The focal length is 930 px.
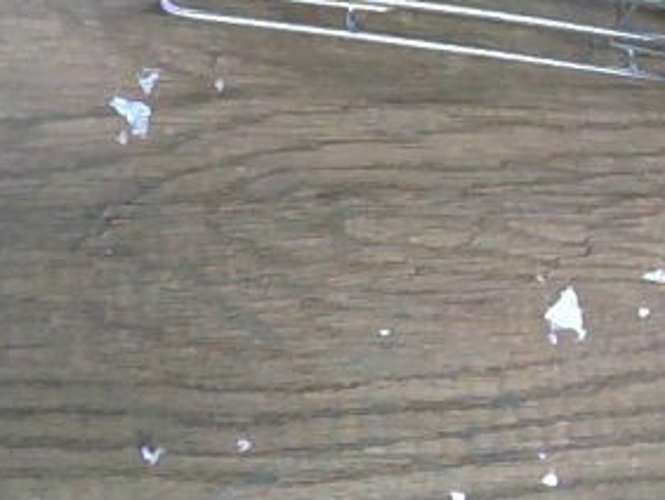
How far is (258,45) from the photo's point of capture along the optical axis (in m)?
0.334

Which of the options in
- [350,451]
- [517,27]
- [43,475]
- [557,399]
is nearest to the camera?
[43,475]

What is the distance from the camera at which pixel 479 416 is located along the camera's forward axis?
0.300m

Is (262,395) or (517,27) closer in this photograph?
(262,395)

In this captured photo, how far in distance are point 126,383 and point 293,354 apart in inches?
2.05

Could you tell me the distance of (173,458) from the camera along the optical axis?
0.272 meters

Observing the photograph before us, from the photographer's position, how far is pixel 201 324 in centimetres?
28.9

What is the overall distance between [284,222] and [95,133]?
0.226 feet

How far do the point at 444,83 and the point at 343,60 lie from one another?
40 mm

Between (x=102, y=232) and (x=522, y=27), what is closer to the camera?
(x=102, y=232)

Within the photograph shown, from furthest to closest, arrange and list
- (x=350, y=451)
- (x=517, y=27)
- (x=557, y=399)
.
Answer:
(x=517, y=27) > (x=557, y=399) > (x=350, y=451)

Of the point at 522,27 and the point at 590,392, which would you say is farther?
the point at 522,27

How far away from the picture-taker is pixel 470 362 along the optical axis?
30.7cm

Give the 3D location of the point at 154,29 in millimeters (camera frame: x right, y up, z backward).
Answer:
(-63, 78, -326)

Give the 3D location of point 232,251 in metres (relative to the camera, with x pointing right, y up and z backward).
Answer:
(-0.033, 0.000, -0.301)

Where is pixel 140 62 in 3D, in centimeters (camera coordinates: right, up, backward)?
(-6.7, 6.5, -31.9)

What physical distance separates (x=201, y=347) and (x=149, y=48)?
110mm

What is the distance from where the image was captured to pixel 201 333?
0.288 m

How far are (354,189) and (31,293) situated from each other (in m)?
0.112

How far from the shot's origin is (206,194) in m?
0.306

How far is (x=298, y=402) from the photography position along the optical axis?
28.7 centimetres

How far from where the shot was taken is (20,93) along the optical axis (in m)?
0.304

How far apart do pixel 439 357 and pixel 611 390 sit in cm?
6.2
